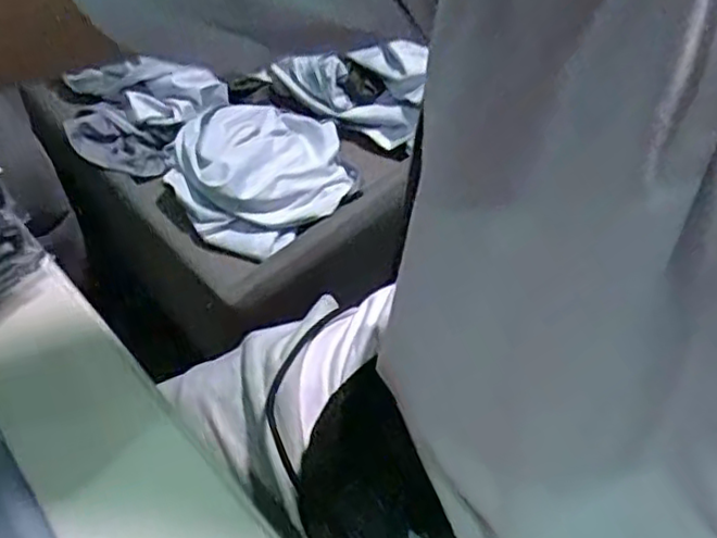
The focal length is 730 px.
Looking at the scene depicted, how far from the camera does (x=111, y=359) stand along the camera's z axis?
0.39 m

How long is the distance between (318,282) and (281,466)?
47.4 centimetres

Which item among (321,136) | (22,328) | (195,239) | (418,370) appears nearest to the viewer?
(418,370)

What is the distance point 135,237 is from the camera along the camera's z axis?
3.192 ft

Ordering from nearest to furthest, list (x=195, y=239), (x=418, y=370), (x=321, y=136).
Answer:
(x=418, y=370)
(x=195, y=239)
(x=321, y=136)

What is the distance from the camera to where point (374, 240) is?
99.5 cm

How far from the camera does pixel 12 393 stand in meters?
0.37

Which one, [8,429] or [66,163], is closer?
[8,429]

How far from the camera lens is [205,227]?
3.181 feet

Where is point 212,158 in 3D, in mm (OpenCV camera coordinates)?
(-198, -150, 964)

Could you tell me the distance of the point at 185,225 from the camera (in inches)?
38.21

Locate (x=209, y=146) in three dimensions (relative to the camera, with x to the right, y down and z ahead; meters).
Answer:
(-0.204, -0.167, 0.972)

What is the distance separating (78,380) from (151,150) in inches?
27.81

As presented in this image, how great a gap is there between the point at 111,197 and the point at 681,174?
0.89 meters

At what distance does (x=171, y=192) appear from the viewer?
963 mm

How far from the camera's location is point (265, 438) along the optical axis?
0.53m

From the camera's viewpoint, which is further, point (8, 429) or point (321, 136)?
point (321, 136)

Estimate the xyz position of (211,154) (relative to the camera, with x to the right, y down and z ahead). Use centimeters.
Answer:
(-19.9, -15.4, 96.5)

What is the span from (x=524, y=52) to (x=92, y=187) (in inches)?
34.31

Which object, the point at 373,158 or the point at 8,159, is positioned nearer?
the point at 8,159

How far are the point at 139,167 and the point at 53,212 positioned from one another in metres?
0.14

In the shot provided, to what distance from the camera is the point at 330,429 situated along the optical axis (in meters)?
0.53

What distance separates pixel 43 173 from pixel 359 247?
436 mm
